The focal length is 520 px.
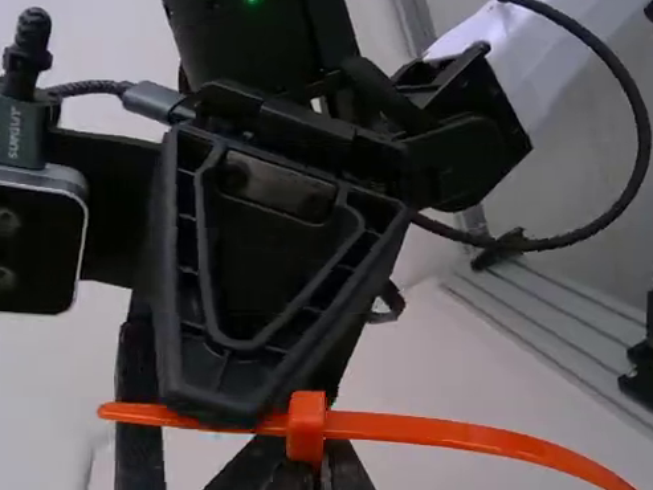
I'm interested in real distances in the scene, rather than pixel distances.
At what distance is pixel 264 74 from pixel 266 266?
0.339 ft

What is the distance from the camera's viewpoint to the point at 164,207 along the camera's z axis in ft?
0.353

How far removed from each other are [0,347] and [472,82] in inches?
32.52

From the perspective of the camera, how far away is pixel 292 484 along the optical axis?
0.071 m

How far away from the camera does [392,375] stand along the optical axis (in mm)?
769

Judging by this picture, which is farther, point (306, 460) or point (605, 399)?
point (605, 399)

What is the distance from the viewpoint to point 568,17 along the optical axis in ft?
0.848

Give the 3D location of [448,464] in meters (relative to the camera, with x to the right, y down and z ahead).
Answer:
(0.140, 0.253, 0.584)

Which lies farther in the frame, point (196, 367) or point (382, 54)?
point (382, 54)

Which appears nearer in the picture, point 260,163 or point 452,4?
point 260,163

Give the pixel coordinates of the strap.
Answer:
[503,446]

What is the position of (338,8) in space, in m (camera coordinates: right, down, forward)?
(0.005, -0.100, 0.225)

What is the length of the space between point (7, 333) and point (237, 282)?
83.8cm

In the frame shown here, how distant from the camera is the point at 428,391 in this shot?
2.316ft

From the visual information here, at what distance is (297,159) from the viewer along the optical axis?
156 mm

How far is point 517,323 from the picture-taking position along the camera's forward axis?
0.732 m

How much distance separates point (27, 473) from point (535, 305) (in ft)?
2.464

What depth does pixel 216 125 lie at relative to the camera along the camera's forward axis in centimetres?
15.0
